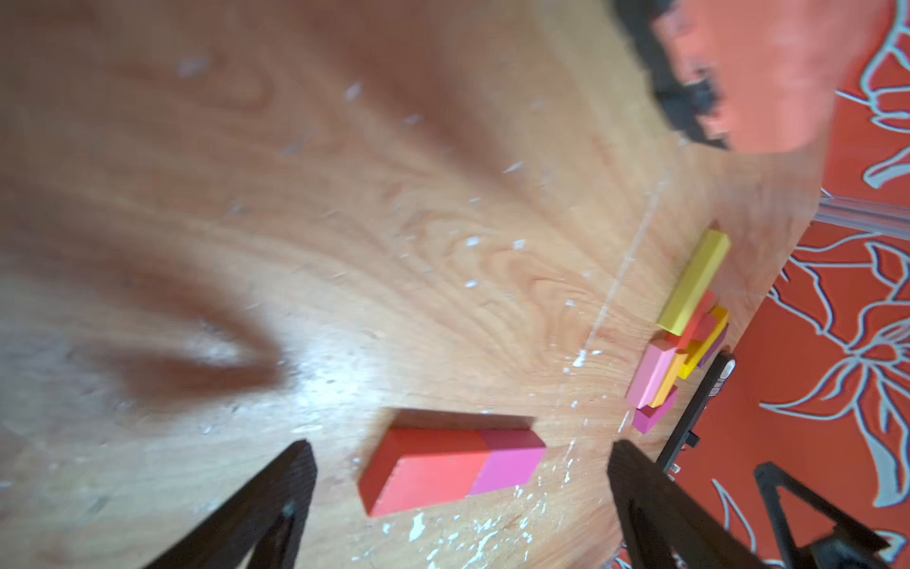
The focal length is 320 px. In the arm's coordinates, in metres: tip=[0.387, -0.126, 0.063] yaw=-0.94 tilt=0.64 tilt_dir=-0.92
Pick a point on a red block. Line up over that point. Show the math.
Red block: pixel (424, 467)
Going straight down, the gripper lands at: (393, 368)
Offset right in the image ≈ 0.003 m
Offset up in the image ≈ -0.043 m
Image right, in the arm's axes = (cos(yaw), sin(yaw)) = (cos(-0.94), sin(-0.94)) = (0.590, -0.808)
Image up, in the arm's axes = (-sin(yaw), cos(yaw)) = (0.808, 0.590)
Move = offset right * image right + offset up * image up = 0.003 * (0.590, -0.808) + (-0.043) * (0.808, 0.590) = (-0.033, -0.028) m
Goal = tip + move = (0.387, -0.126) + (-0.033, -0.028) = (0.354, -0.154) m
Distance to move = sqrt((-0.033)^2 + (-0.028)^2) = 0.043 m
Lined up before moving (within 0.02 m)? 0.043 >= 0.02, so no
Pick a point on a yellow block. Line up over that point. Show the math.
Yellow block: pixel (712, 250)
Going straight down, the gripper lands at: (393, 368)
Offset right in the image ≈ 0.283 m
Offset up in the image ≈ -0.015 m (measured in the arm's xy plane; from this camera angle, the point appears above the landing spot)
Image right, in the arm's axes = (cos(yaw), sin(yaw)) = (cos(-0.94), sin(-0.94)) = (0.590, -0.808)
Image up, in the arm's axes = (-sin(yaw), cos(yaw)) = (0.808, 0.590)
Move = offset right * image right + offset up * image up = 0.283 * (0.590, -0.808) + (-0.015) * (0.808, 0.590) = (0.155, -0.238) m
Goal = tip + move = (0.387, -0.126) + (0.155, -0.238) = (0.542, -0.364) m
Distance to move = sqrt(0.155^2 + (-0.238)^2) = 0.284 m
Lined up before moving (within 0.02 m)? 0.284 >= 0.02, so no
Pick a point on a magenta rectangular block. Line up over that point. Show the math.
Magenta rectangular block: pixel (659, 354)
Going straight down, the gripper lands at: (393, 368)
Offset right in the image ≈ 0.240 m
Offset up in the image ≈ -0.100 m (measured in the arm's xy plane; from this camera angle, the point appears above the landing spot)
Image right, in the arm's axes = (cos(yaw), sin(yaw)) = (cos(-0.94), sin(-0.94)) = (0.590, -0.808)
Image up, in the arm's axes = (-sin(yaw), cos(yaw)) = (0.808, 0.590)
Move = offset right * image right + offset up * image up = 0.240 * (0.590, -0.808) + (-0.100) * (0.808, 0.590) = (0.061, -0.253) m
Goal = tip + move = (0.387, -0.126) + (0.061, -0.253) = (0.448, -0.379) m
Distance to move = sqrt(0.061^2 + (-0.253)^2) = 0.260 m
Lined up before moving (within 0.02 m)? 0.260 >= 0.02, so no
